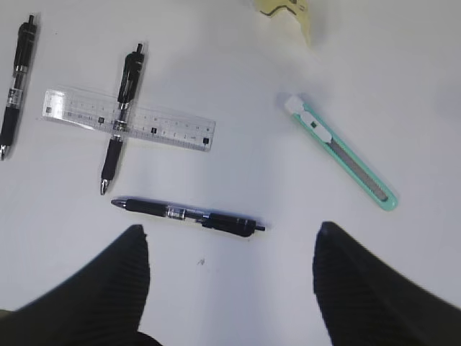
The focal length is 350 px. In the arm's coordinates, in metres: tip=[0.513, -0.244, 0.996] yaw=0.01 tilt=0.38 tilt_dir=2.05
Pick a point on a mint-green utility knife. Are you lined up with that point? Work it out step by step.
Mint-green utility knife: pixel (303, 113)
Going straight down, the gripper lands at: (265, 167)
Error right in the picture ~ 0.033 m
Error up in the picture ~ 0.048 m
Picture right, in the arm's axes = (cos(yaw), sin(yaw)) = (cos(0.01), sin(0.01)) = (1.000, 0.010)
Picture up, in the arm's axes = (-sin(yaw), cos(yaw)) = (-0.010, 1.000)
Move = error right * picture right + error up * picture up = 0.033 * (1.000, 0.010) + 0.048 * (-0.010, 1.000) = (0.033, 0.048) m
Target = tip + move = (0.513, -0.244) + (0.033, 0.048) = (0.546, -0.196) m
Length of the move = sqrt(0.033**2 + 0.048**2) = 0.058 m
Lined up (within 0.02 m)? 0.058 >= 0.02, so no
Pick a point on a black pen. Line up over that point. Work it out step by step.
Black pen: pixel (26, 35)
Going straight down, the gripper lands at: (265, 167)
Error right in the picture ~ -0.234 m
Error up in the picture ~ 0.127 m
Picture right, in the arm's axes = (cos(yaw), sin(yaw)) = (cos(0.01), sin(0.01)) = (1.000, 0.010)
Picture up, in the arm's axes = (-sin(yaw), cos(yaw)) = (-0.010, 1.000)
Move = error right * picture right + error up * picture up = -0.234 * (1.000, 0.010) + 0.127 * (-0.010, 1.000) = (-0.235, 0.125) m
Target = tip + move = (0.513, -0.244) + (-0.235, 0.125) = (0.278, -0.119) m
Length of the move = sqrt((-0.235)**2 + 0.125**2) = 0.266 m
Lined up already (within 0.02 m)? 0.266 >= 0.02, so no
